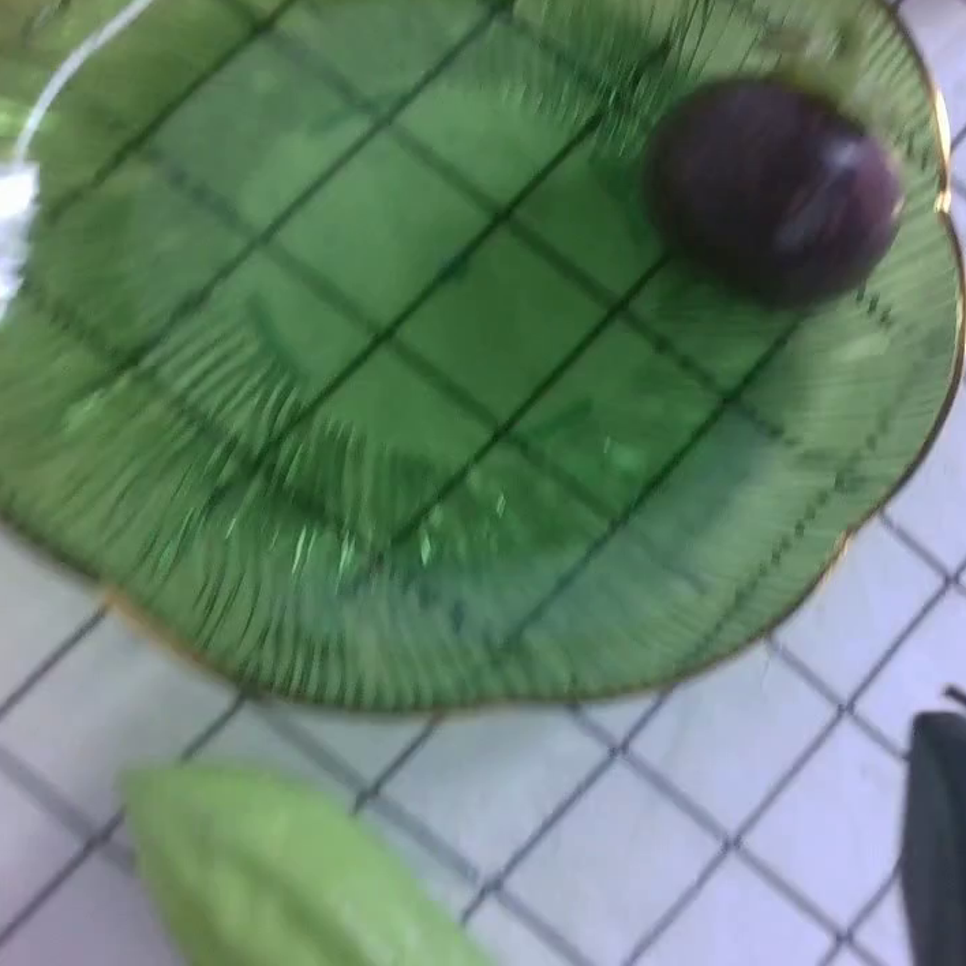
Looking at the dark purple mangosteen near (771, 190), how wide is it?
about 6.5 centimetres
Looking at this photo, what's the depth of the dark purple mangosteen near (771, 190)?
about 30.0 centimetres
